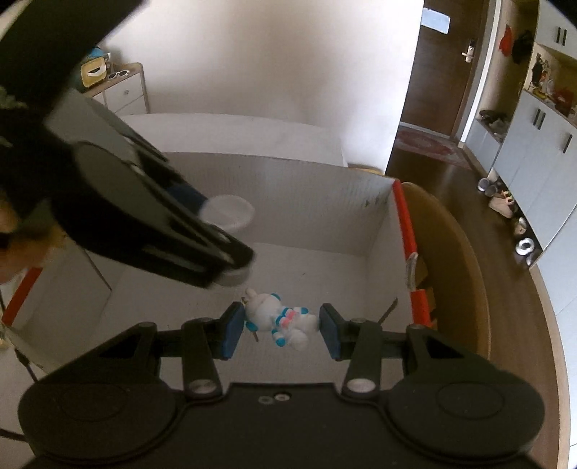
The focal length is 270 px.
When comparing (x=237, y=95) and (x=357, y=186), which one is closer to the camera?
(x=357, y=186)

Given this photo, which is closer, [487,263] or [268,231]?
[268,231]

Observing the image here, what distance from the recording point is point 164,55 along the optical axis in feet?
3.077

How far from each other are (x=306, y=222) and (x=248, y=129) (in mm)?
287

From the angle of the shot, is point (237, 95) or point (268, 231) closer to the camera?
point (268, 231)

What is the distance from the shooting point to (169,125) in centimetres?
45.5

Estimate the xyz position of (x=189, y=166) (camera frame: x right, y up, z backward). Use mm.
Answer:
(-96, 77, -243)

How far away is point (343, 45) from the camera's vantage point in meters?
0.811

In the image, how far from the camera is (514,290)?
1.054m

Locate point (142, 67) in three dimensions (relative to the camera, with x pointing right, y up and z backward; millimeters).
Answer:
(-718, 888, -977)

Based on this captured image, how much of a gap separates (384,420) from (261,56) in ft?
3.940

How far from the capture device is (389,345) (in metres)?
0.084

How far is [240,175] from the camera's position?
0.241 m

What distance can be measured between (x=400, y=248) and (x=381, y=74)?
1.000m

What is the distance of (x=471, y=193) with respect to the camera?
61.95 inches

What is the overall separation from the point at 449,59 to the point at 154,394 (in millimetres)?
2594

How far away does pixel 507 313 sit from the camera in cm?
97.1
